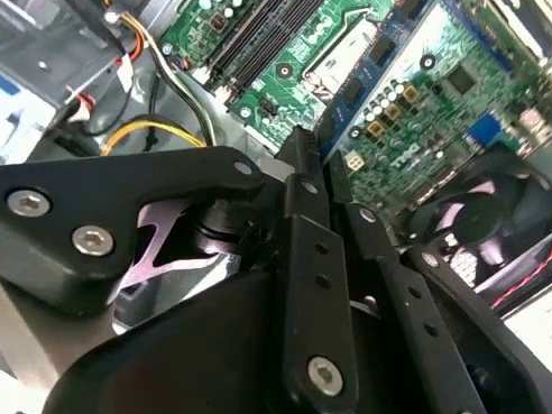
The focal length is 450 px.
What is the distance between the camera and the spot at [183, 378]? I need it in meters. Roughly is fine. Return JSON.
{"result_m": 0.06}
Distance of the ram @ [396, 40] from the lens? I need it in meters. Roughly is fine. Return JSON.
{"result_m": 0.15}
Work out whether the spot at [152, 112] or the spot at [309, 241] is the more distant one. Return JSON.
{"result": "spot at [152, 112]"}
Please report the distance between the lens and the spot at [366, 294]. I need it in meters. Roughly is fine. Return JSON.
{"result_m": 0.10}
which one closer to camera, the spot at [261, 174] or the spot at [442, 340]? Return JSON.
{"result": "spot at [442, 340]"}
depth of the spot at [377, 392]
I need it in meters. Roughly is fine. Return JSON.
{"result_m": 0.08}
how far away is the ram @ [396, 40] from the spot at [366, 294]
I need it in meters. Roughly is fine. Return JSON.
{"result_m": 0.09}
